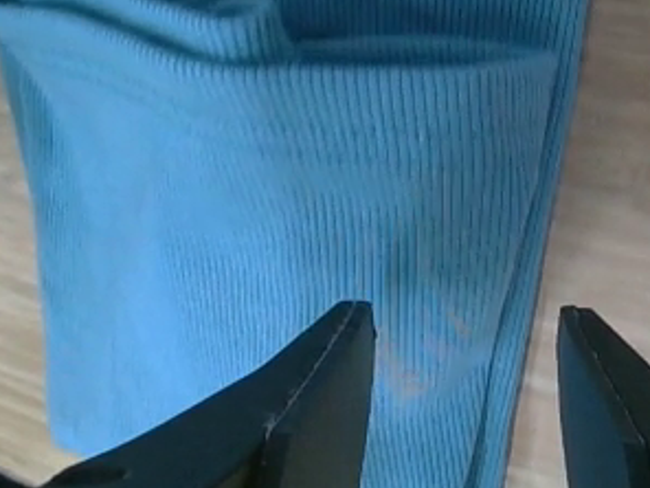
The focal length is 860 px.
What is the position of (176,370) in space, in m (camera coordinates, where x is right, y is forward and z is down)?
(-0.033, 0.206, 0.029)

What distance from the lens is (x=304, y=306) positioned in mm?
173

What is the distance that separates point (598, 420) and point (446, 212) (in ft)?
0.217

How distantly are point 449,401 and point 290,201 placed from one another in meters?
0.061

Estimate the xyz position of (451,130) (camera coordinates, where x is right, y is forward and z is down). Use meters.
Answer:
(0.022, 0.145, -0.019)

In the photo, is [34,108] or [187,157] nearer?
[187,157]

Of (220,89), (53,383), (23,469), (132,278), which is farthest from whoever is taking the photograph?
(23,469)

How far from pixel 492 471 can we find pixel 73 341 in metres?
0.123

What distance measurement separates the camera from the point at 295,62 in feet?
0.492

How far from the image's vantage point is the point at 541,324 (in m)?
0.188

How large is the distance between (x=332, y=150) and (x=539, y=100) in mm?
38

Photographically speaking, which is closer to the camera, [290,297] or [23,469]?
[290,297]

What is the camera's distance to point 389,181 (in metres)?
0.152

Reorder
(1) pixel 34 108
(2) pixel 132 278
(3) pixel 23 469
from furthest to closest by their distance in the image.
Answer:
(3) pixel 23 469 → (1) pixel 34 108 → (2) pixel 132 278

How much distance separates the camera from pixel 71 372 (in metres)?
0.261

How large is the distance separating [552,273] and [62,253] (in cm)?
13.6

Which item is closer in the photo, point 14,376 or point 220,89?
point 220,89

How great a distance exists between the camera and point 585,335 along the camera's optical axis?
120 millimetres

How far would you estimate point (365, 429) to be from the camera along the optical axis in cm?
14.0

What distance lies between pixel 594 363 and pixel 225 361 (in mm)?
101

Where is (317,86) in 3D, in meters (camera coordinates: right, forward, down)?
(-0.001, 0.146, -0.026)

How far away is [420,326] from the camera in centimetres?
17.1

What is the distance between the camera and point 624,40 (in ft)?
0.493
